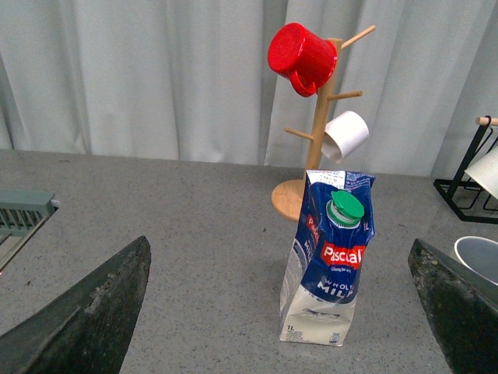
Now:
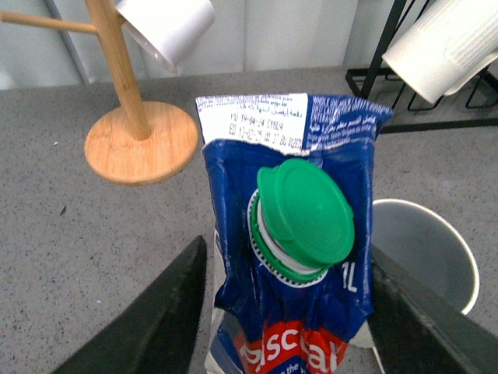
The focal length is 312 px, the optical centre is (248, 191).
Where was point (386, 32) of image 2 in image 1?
[467, 156]
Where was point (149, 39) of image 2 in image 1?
[338, 145]
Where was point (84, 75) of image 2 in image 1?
[262, 161]
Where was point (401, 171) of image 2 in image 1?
hidden
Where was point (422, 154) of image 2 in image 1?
[496, 238]
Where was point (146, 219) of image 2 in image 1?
hidden
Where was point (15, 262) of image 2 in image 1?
[244, 249]
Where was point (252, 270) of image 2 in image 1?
moved
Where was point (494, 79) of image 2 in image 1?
out of view
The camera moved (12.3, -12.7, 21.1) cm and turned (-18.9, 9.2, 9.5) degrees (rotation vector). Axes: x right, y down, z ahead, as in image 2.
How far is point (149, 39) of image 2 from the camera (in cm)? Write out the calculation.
Match in image 1: (338, 145)
Lens distortion: small
With the camera's turn undone = (338, 145) rotated by (18.9, -9.2, -9.5) degrees = (274, 22)
Disparity in x = 274 − 149 = 125 px
Pixels from centre = 274 − 248 = 26 px
Depth = (focal length × move right − pixels from centre × move ahead) / disparity = (312 × 12.3 − 26 × 21.1) / 125 = (3837.6 − 548.6) / 125 = 3289 / 125 = 26.3 cm
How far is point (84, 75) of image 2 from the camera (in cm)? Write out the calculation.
Match in image 1: (262, 161)
Lens distortion: small
With the camera's turn undone = (262, 161) rotated by (18.9, -9.2, -9.5) degrees = (196, 51)
Disparity in x = 196 − 84 = 112 px
Pixels from centre = 196 − 248 = -52 px
Depth = (focal length × move right − pixels from centre × move ahead) / disparity = (312 × 12.3 − (-52) × 21.1) / 112 = (3837.6 − (-1097.2)) / 112 = 4934.8 / 112 = 44.1 cm
